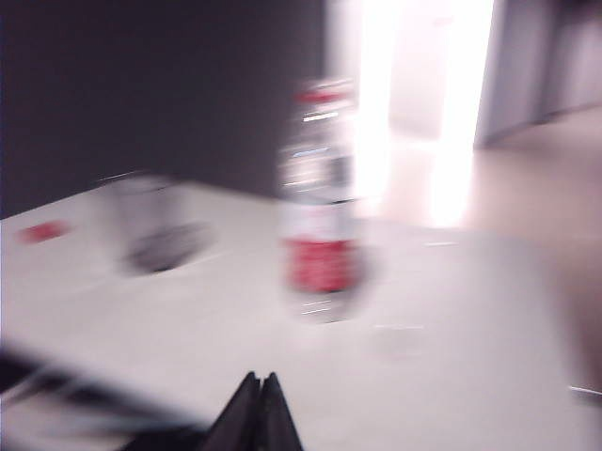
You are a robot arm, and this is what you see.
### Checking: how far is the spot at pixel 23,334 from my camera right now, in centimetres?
38.5 centimetres.

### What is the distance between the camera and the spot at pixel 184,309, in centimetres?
43.0 centimetres.

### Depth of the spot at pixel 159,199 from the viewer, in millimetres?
460 millimetres.

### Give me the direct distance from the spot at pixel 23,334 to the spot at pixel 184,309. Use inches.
5.5 inches.

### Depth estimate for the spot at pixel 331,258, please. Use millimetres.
385 millimetres.

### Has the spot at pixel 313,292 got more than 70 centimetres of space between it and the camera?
Nope.

